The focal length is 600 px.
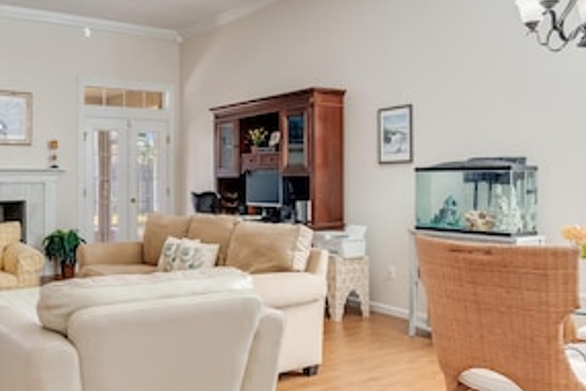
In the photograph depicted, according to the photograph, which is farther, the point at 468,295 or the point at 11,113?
the point at 11,113

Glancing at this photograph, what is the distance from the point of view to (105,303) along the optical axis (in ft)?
6.16

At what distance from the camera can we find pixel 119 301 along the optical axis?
1.91 metres

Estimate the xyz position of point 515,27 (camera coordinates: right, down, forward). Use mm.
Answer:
(1541, -1199, 4542)

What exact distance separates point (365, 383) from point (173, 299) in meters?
2.04

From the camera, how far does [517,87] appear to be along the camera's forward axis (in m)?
4.55

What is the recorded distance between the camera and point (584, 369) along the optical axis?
91.4 inches

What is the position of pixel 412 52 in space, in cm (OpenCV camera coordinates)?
(97, -121, 525)

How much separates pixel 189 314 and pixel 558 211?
3199mm

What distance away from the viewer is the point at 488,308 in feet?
6.83

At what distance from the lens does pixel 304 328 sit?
12.4 ft

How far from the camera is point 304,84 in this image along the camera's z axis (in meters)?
6.34

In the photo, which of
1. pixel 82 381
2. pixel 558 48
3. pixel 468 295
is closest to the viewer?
pixel 82 381

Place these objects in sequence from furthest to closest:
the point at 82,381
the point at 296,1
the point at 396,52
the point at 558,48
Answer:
the point at 296,1, the point at 396,52, the point at 558,48, the point at 82,381

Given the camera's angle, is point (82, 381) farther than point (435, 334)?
No

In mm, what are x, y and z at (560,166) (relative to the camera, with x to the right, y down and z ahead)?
(1752, -196, 4345)

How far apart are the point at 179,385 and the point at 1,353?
606mm

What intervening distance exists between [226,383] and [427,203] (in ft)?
10.4

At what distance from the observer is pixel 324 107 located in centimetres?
576

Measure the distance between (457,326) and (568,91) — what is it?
267 centimetres

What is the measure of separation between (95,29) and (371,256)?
4.61 metres

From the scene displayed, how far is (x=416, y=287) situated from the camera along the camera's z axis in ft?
16.3

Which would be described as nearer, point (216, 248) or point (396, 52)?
point (216, 248)
